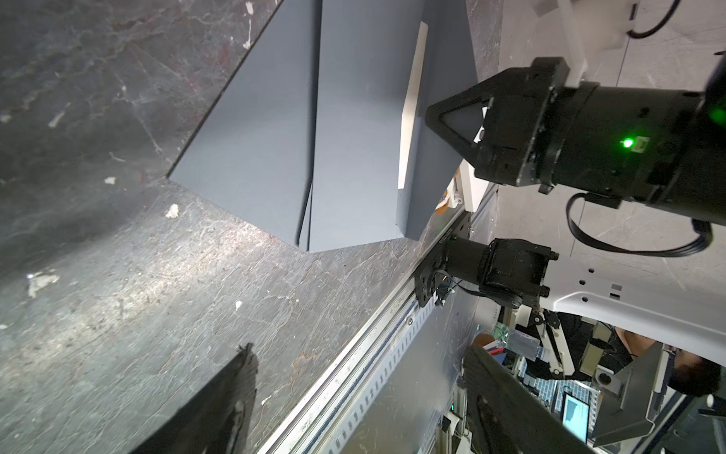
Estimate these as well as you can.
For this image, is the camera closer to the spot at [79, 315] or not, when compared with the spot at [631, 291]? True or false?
True.

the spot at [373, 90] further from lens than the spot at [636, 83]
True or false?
False.

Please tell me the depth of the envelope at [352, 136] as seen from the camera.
22.2 centimetres.

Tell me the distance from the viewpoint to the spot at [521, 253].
35.9 centimetres.

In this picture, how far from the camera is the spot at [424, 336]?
46.4 centimetres.

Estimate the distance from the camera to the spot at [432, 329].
48.8 centimetres.

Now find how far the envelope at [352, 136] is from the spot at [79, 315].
19.3 centimetres.

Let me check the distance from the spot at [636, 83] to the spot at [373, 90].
52.5 centimetres.

